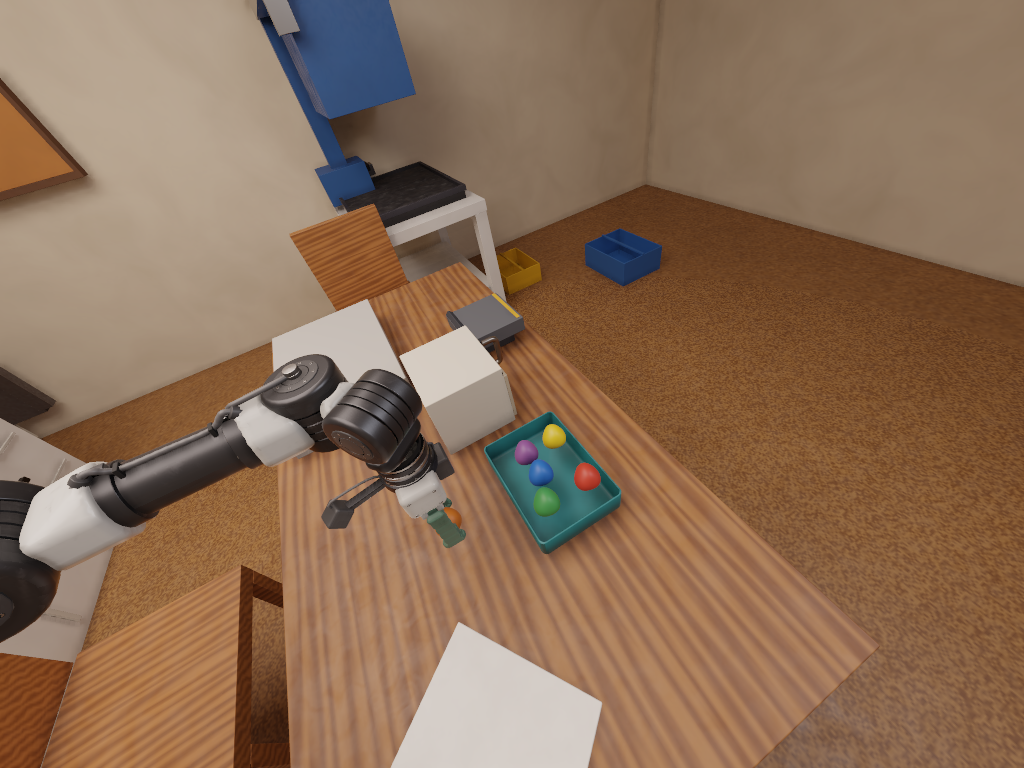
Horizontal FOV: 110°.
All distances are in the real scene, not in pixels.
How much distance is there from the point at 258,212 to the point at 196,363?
1203mm

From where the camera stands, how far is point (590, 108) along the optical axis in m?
2.90

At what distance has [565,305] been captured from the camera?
94.71 inches

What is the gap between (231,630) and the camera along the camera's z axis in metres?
0.88

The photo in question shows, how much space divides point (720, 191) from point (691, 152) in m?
0.42

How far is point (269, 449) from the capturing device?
350 millimetres

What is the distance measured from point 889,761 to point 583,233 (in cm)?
314.0

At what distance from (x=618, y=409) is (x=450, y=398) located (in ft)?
1.17

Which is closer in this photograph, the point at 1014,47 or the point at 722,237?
the point at 1014,47

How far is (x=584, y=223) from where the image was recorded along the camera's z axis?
3218mm

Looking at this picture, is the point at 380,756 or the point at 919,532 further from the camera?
the point at 919,532

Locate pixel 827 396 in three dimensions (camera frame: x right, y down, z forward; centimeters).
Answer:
(138.8, 5.5, 158.3)

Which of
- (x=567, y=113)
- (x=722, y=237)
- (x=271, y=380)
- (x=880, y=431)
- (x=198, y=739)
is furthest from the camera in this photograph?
(x=567, y=113)

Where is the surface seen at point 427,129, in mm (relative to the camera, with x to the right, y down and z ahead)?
(-578, -1740, 2459)

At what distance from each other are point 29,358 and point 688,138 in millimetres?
4830

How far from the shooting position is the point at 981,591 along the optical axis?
105.1 centimetres

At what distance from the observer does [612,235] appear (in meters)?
2.67

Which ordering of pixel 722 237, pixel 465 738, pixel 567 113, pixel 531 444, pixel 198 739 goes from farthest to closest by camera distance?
pixel 567 113, pixel 722 237, pixel 198 739, pixel 531 444, pixel 465 738

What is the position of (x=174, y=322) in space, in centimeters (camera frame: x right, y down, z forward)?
(-225.8, -41.1, 240.7)

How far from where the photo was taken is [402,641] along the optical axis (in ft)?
1.78

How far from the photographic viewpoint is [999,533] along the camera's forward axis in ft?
3.73

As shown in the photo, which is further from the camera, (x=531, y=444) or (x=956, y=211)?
(x=956, y=211)

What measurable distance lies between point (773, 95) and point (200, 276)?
391.1cm
